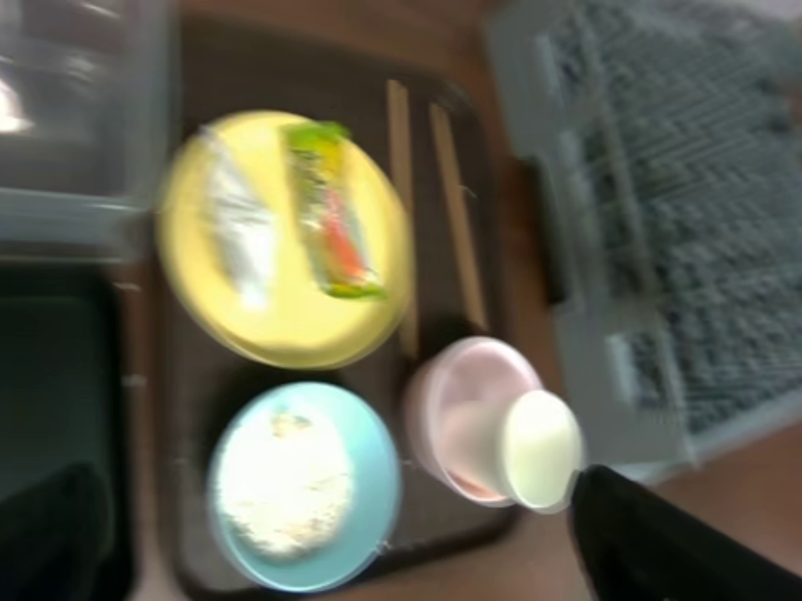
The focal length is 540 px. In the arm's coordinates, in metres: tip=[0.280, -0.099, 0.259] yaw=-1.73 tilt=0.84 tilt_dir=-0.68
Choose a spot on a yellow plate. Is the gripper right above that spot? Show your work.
Yellow plate: pixel (313, 333)
Where the gripper would land: (119, 450)
Error right in the picture ≈ 0.123 m
Error up in the picture ≈ 0.084 m
Picture right, in the arm's axes = (cos(yaw), sin(yaw)) = (cos(-1.73), sin(-1.73)) = (-0.159, -0.987)
Picture up, in the arm's axes = (-sin(yaw), cos(yaw)) = (0.987, -0.159)
Move = error right * picture right + error up * picture up = 0.123 * (-0.159, -0.987) + 0.084 * (0.987, -0.159) = (0.063, -0.135) m
New position = tip + move = (0.280, -0.099) + (0.063, -0.135) = (0.343, -0.234) m
Length of the move = sqrt(0.063^2 + (-0.135)^2) = 0.149 m
Lined up (within 0.02 m)? 0.149 >= 0.02, so no
